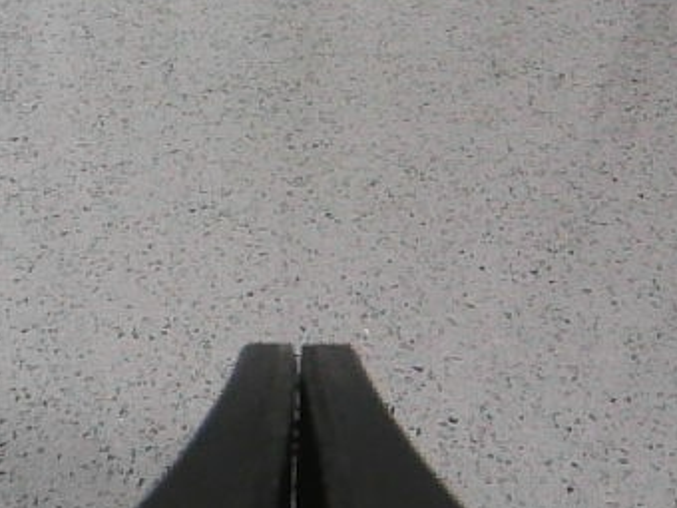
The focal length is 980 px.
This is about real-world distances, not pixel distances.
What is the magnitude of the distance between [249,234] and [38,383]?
10.5cm

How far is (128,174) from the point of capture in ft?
1.40

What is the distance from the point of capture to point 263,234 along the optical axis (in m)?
0.41

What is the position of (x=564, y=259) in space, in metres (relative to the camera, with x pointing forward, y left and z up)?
(0.411, -0.093, -0.002)

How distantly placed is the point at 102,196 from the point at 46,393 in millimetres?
100

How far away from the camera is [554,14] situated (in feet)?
1.74

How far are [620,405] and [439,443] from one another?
0.07 m

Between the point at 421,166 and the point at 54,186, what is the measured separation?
0.16m

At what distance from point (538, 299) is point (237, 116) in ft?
0.54

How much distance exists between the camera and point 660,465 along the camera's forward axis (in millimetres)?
349

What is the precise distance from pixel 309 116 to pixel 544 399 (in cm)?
17.6

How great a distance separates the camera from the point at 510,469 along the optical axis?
344 millimetres

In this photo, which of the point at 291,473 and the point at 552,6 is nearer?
the point at 291,473

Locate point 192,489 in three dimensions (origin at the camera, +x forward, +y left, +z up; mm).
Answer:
(82, 12, -19)

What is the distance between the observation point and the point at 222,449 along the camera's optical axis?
8.9cm

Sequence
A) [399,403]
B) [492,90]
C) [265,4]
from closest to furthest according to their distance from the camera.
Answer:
[399,403], [492,90], [265,4]

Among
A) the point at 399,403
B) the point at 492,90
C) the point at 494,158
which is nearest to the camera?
the point at 399,403

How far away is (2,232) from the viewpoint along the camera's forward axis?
0.40 metres

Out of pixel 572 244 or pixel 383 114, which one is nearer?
pixel 572 244

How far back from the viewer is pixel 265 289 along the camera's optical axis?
0.39 metres

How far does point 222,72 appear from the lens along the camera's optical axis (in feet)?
1.57

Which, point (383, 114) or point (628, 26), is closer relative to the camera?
point (383, 114)

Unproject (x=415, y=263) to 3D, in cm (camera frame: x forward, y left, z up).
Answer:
(40.4, -3.1, -0.4)
